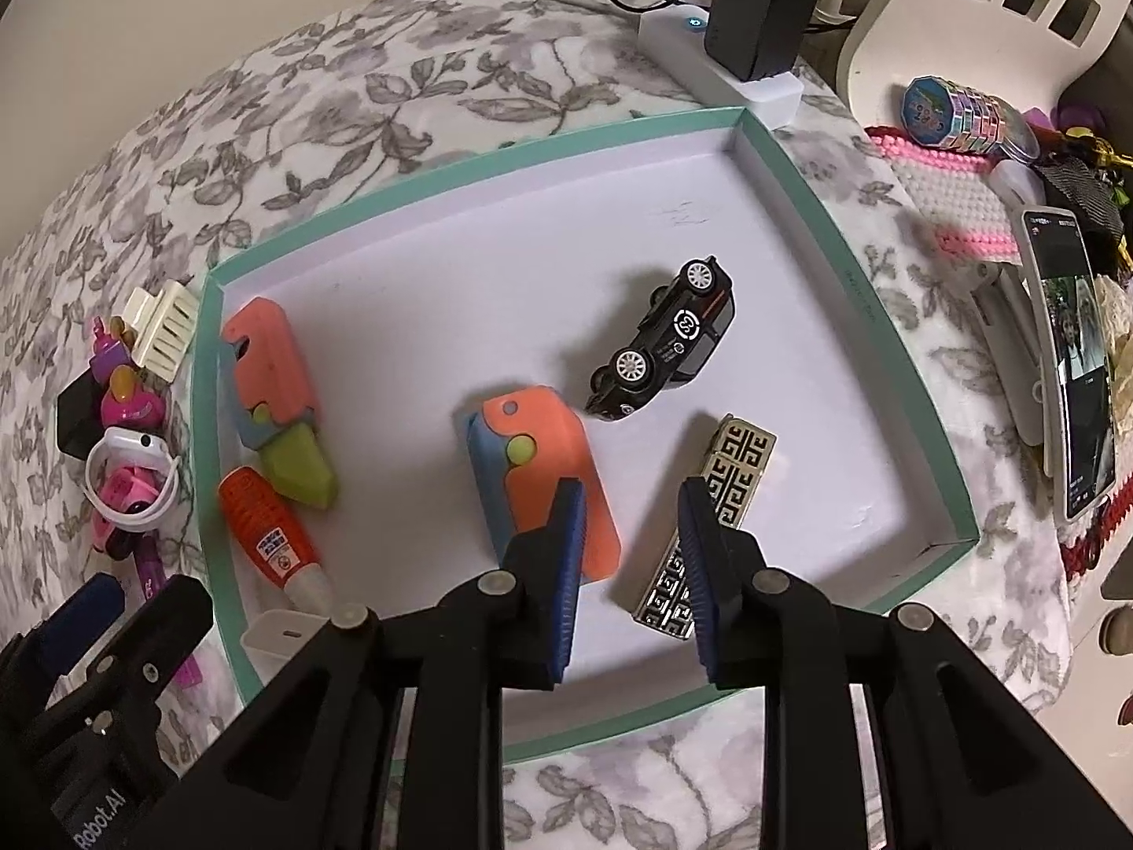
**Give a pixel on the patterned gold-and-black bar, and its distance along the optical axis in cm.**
<741, 460>, 16.2 centimeters

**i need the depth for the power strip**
22.7 centimeters

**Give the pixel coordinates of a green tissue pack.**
no green tissue pack visible

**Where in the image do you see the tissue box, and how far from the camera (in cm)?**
not visible

